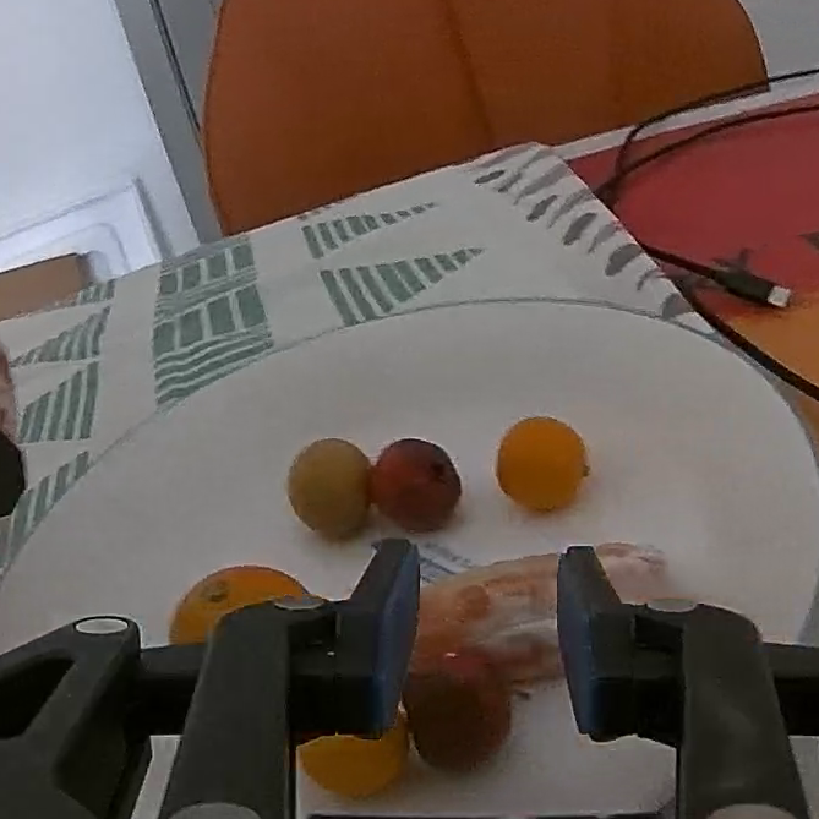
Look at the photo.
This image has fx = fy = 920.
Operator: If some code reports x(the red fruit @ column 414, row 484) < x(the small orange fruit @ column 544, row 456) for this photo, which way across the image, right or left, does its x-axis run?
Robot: right
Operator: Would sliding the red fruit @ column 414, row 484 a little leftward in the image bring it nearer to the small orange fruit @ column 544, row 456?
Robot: no
